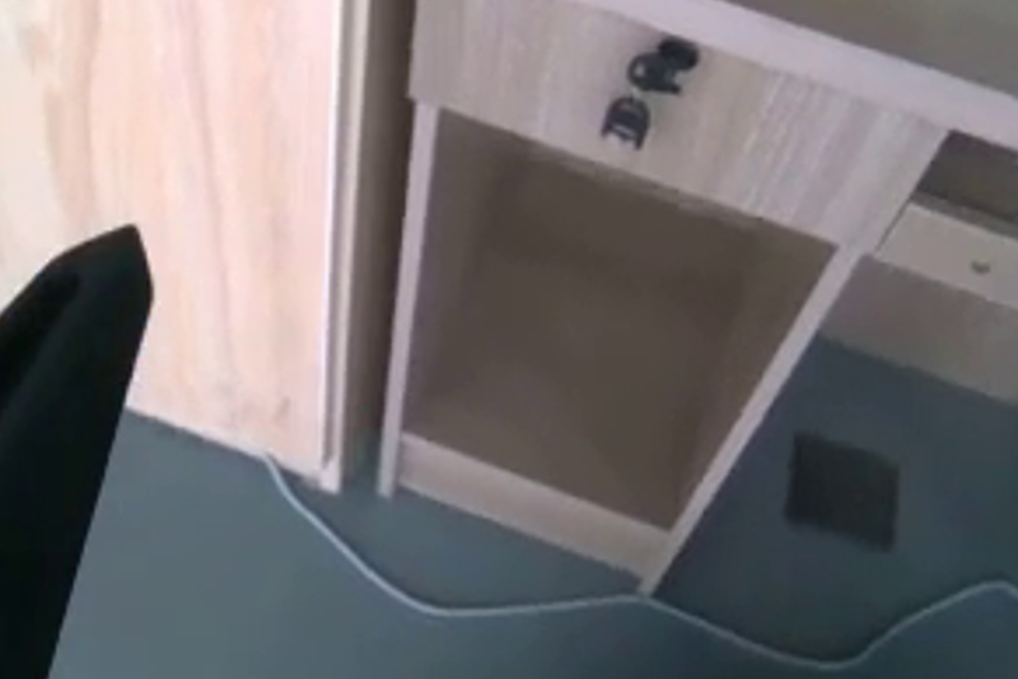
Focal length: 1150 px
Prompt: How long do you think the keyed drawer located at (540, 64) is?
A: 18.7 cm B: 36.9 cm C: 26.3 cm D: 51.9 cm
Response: C

